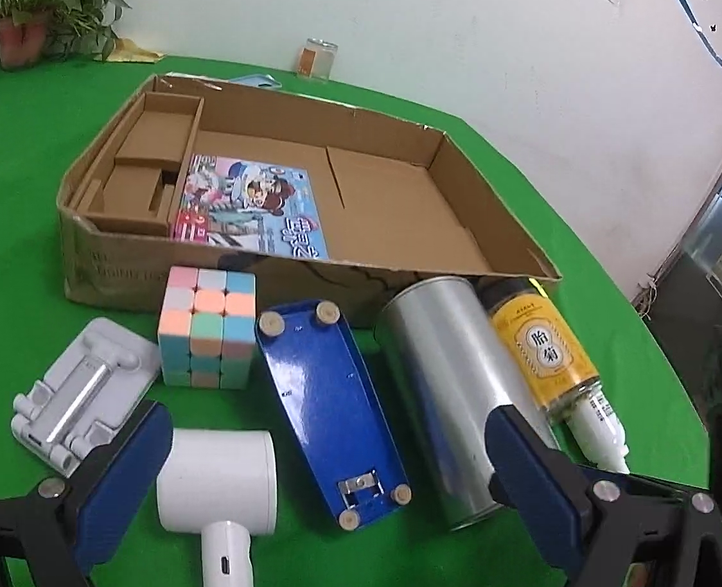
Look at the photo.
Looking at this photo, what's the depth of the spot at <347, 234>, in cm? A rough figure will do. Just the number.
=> 40
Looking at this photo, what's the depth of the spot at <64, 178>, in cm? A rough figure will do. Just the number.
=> 21
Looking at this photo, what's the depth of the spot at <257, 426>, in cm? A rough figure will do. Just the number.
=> 23
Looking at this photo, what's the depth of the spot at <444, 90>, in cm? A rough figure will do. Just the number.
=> 103
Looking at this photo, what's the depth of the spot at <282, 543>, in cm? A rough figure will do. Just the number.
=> 18
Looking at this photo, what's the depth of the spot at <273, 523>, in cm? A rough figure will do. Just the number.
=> 16
